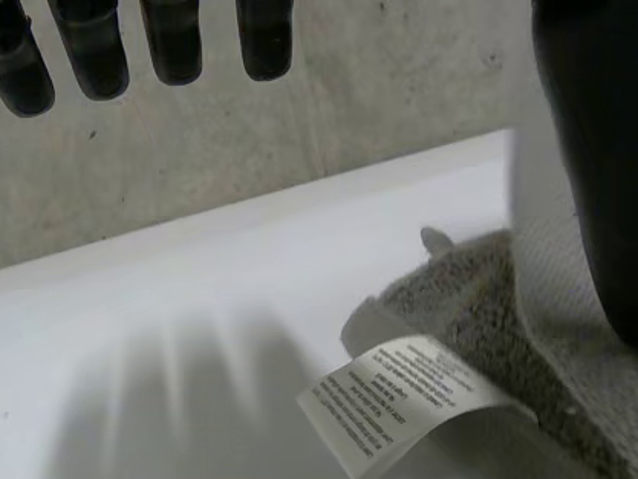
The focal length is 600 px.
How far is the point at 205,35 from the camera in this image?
576 millimetres

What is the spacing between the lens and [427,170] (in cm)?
55.6

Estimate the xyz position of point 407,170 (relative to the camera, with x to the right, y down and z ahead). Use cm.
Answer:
(8.2, -6.3, 57.0)

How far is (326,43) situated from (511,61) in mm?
207

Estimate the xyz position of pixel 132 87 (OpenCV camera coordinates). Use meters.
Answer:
(-0.177, -0.143, 0.566)

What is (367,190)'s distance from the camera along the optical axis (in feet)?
1.653

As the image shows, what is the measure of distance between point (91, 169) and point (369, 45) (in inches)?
11.95

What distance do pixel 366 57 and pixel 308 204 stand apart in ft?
0.658

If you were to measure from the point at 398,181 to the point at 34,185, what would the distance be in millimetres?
340

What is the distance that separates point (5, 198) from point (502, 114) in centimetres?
52.2

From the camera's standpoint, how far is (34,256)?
0.566 metres

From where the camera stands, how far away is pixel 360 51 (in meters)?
0.620

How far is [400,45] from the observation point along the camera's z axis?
63.1 centimetres

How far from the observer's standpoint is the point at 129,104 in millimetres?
568

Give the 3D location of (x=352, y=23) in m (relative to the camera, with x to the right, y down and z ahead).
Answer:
(0.033, -0.215, 0.613)

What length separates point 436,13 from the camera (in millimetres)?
635

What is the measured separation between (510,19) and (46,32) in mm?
467

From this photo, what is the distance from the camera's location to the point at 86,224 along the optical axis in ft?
1.891
